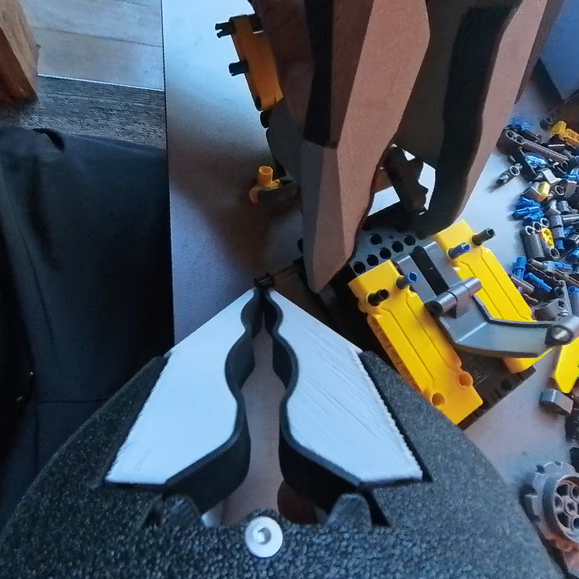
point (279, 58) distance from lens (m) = 0.123
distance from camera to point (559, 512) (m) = 0.156
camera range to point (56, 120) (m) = 0.893
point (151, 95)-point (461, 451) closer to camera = point (461, 451)
